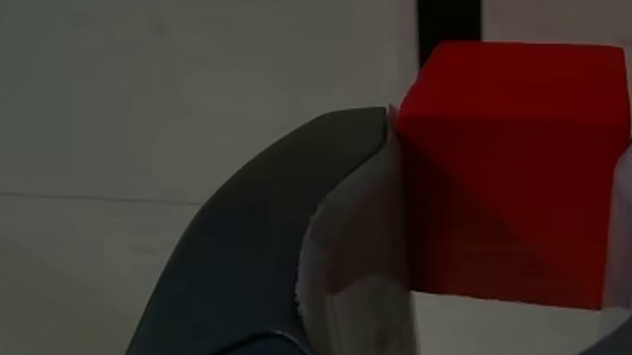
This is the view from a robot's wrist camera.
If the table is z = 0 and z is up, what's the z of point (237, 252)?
~12.0 centimetres
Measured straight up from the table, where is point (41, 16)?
~0.0 centimetres
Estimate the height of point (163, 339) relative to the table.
~13.4 centimetres
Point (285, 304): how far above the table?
~12.8 centimetres
